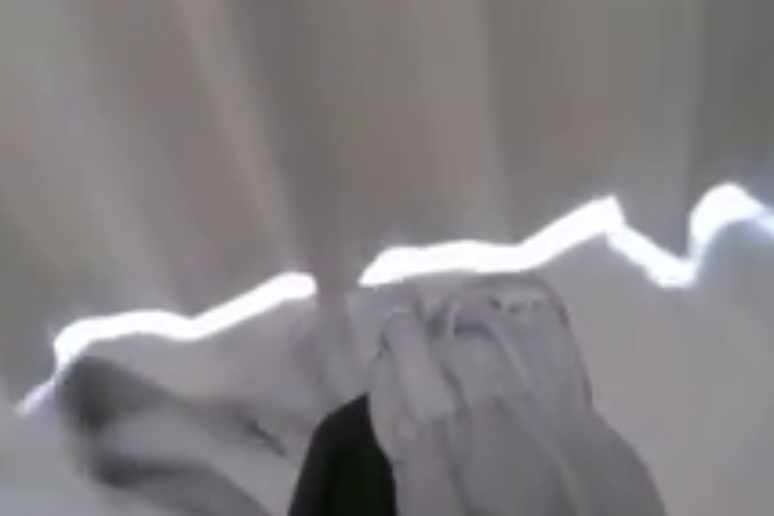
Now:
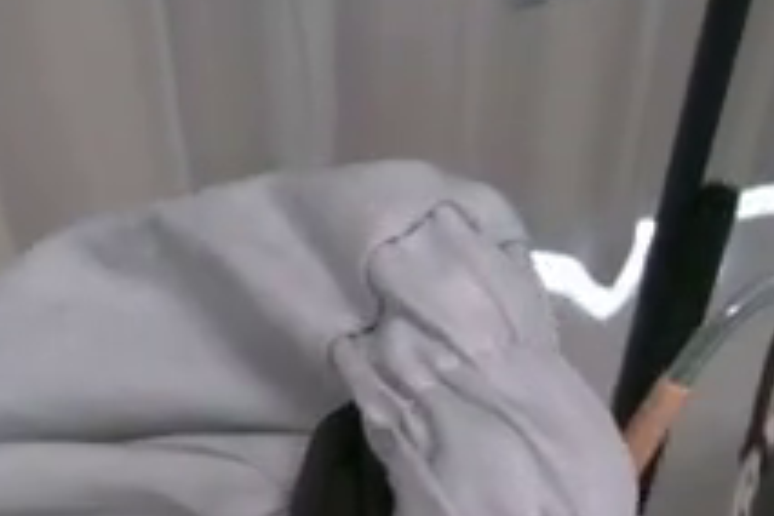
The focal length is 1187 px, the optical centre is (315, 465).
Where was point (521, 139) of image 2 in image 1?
out of view
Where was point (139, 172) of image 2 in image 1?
out of view
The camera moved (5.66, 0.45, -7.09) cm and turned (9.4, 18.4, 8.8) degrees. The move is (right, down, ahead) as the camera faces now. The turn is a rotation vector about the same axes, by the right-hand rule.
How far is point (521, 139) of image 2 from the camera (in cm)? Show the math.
Same point in image 1: out of view, so can't triangulate
Depth ≈ 151.7 cm
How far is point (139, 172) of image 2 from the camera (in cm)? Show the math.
Same point in image 1: out of view, so can't triangulate
Depth ≈ 129.0 cm
